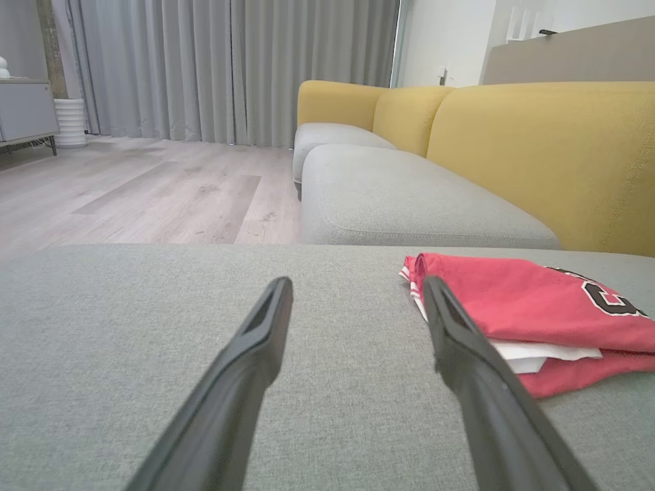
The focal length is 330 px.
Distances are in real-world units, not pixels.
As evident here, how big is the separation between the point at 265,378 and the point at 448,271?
250 mm

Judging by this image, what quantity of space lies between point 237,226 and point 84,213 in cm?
65.5

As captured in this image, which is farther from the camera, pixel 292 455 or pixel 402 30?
pixel 402 30

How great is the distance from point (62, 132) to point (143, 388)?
3.177 meters

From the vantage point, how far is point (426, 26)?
2472mm

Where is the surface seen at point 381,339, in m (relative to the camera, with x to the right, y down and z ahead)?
(0.044, 0.076, 0.263)

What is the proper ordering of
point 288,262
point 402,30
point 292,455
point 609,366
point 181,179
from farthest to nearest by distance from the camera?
point 402,30
point 181,179
point 288,262
point 609,366
point 292,455

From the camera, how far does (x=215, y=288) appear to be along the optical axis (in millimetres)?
325

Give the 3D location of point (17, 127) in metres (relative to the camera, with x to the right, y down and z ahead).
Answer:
(-1.832, -0.701, 2.059)

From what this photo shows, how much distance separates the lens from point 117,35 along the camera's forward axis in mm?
3062

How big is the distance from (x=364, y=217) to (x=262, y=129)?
3.095 m

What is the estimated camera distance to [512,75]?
1.437m

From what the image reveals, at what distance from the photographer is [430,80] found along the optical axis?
2343 mm

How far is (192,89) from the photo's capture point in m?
3.272

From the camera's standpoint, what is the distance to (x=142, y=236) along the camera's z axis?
51.45 inches

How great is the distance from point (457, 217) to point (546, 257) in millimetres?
237

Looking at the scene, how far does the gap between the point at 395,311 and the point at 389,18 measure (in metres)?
3.653

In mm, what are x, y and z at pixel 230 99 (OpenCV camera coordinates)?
(-927, -1407, 3330)

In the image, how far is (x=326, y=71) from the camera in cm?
329.5

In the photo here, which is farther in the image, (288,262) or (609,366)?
(288,262)

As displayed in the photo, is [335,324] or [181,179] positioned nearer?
[335,324]

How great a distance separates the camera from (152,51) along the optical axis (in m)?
3.128

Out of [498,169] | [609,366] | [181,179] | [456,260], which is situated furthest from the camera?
[181,179]
